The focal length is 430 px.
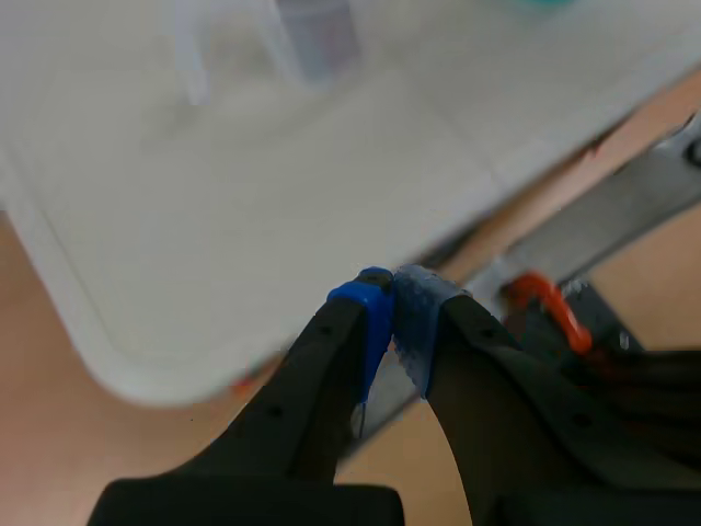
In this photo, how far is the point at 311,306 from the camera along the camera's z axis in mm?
261

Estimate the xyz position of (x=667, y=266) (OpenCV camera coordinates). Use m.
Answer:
(0.354, -0.005, 0.481)

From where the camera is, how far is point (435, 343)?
10.7 centimetres

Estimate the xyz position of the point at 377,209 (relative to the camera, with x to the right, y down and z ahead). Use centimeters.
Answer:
(1.5, -3.9, 27.3)

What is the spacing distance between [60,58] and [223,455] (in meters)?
0.347

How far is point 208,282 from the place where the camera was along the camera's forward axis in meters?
0.263

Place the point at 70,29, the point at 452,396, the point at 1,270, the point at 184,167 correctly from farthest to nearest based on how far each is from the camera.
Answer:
the point at 1,270 > the point at 70,29 > the point at 184,167 > the point at 452,396

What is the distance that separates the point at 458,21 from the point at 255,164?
6.93 inches

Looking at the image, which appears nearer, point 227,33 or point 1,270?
point 227,33

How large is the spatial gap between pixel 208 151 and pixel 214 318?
110mm

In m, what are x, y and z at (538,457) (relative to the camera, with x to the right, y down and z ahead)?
(0.029, 0.029, 0.067)

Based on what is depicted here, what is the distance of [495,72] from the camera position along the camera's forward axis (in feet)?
0.960

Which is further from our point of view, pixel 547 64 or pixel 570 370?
pixel 570 370

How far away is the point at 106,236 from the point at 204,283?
0.070m

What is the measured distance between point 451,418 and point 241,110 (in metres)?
0.256

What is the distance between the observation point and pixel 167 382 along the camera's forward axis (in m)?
0.251

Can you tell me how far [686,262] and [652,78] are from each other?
287 millimetres

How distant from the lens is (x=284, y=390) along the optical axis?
0.242 ft

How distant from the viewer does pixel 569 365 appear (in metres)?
0.431

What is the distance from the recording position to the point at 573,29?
299 millimetres

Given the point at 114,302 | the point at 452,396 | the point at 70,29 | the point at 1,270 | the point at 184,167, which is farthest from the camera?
the point at 1,270

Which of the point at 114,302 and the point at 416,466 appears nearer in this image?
the point at 114,302

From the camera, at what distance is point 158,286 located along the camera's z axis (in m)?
0.262
